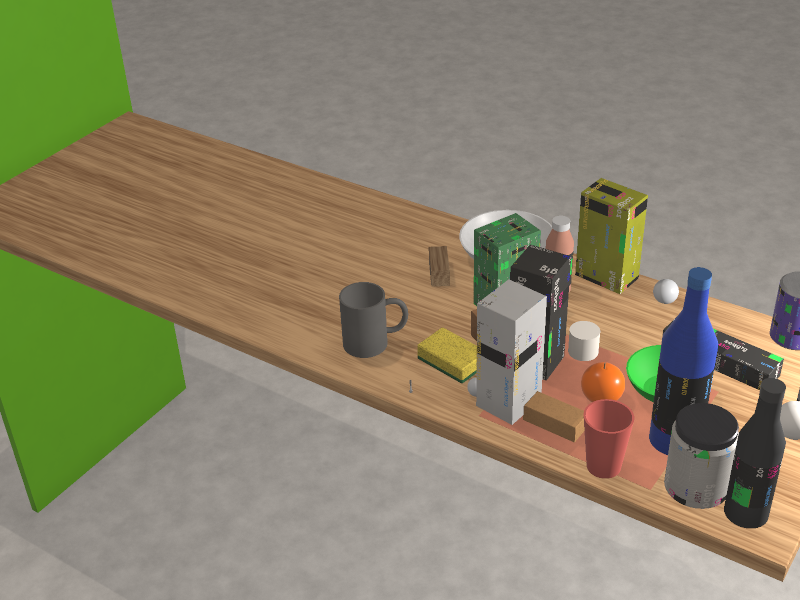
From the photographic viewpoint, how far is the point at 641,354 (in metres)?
1.792

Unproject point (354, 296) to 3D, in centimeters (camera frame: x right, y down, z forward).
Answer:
(-7.5, -0.6, 187.2)

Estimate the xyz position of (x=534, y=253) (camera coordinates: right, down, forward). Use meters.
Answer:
(0.205, -0.071, 1.738)

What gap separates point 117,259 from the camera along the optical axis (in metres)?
2.116

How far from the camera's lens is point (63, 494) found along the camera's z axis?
110.48 inches

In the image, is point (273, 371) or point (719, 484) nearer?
point (719, 484)

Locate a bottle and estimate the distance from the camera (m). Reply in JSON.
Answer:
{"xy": [757, 460], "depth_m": 1.472}

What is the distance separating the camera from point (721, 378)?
179.4 cm

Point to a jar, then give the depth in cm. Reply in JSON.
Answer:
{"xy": [701, 455], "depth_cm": 151.2}

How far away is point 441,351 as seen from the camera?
182.4cm

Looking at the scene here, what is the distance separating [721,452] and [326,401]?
1660 millimetres

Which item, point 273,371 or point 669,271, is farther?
point 669,271

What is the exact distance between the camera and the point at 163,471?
2858mm

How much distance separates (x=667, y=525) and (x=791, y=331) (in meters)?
0.441

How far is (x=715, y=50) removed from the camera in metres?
4.702

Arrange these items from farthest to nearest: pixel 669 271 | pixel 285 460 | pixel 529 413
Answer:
pixel 669 271
pixel 285 460
pixel 529 413

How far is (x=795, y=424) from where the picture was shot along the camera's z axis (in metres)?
1.645

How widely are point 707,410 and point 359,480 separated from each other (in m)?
1.393

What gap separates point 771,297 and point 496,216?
1537 millimetres
